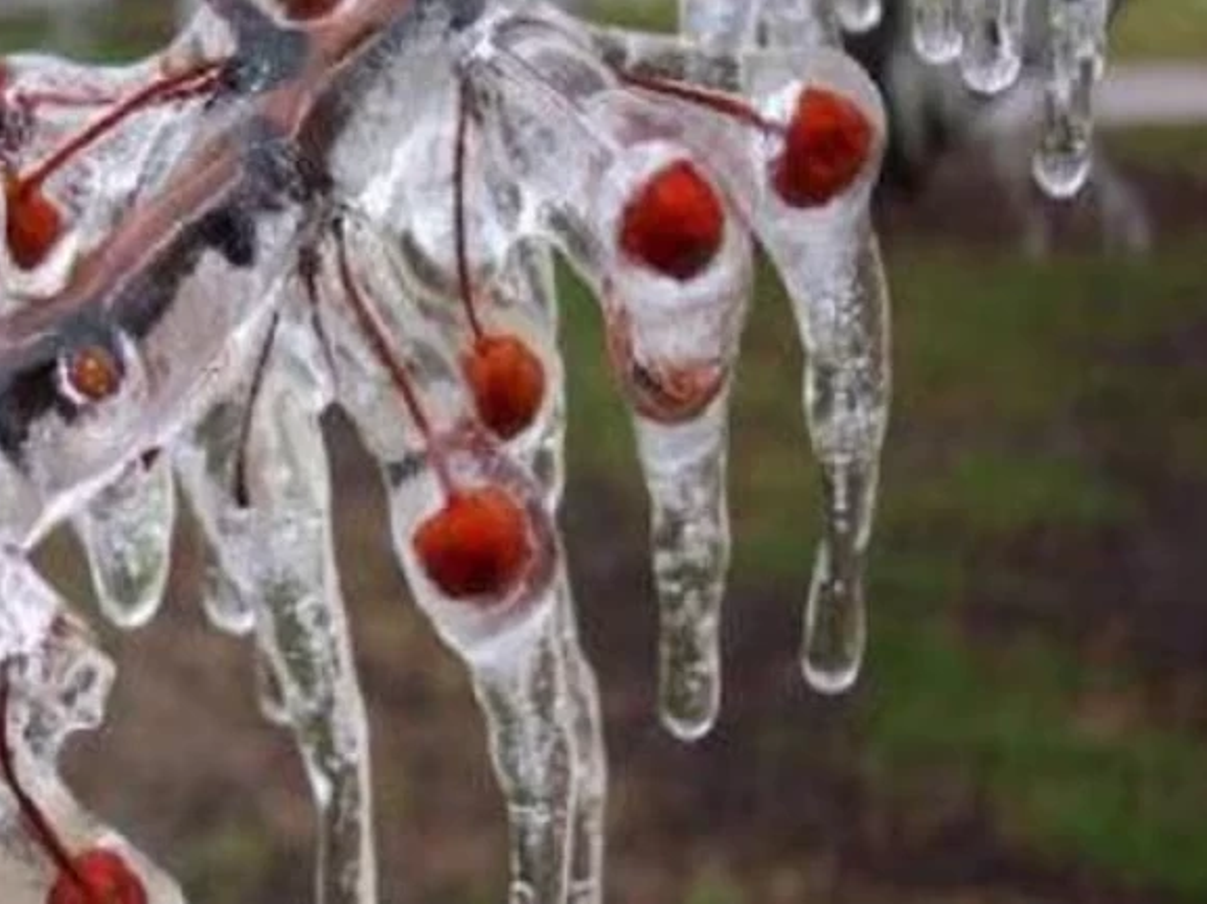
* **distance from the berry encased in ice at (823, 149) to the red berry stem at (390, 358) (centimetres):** 3.6
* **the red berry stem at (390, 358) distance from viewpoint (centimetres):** 42.8
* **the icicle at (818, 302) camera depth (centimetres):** 45.5
